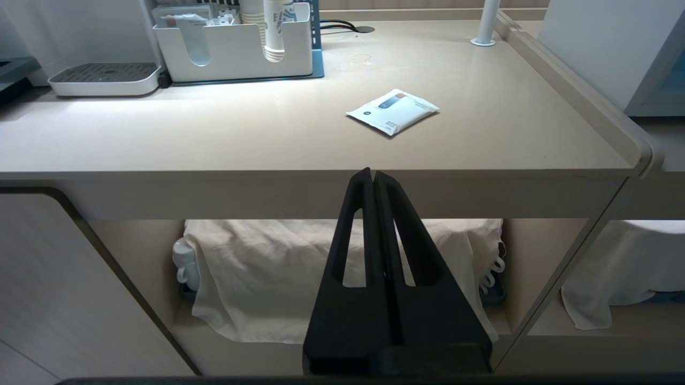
Question: Estimate how far from the lens the spot at pixel [367, 118] is.
Answer: 55.2 centimetres

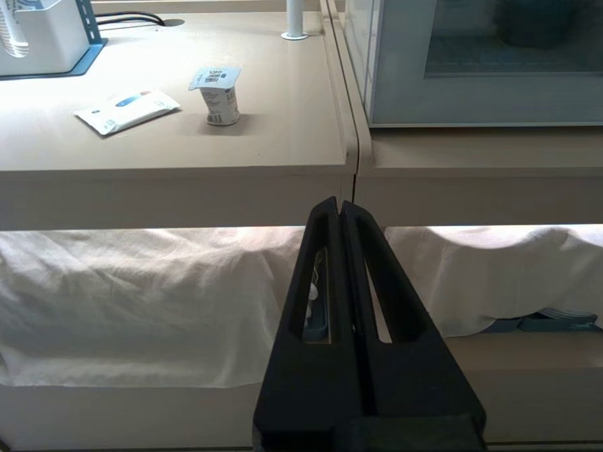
Question: Estimate how far from the lens the spot at pixel [180, 375] is.
Answer: 85.2 centimetres

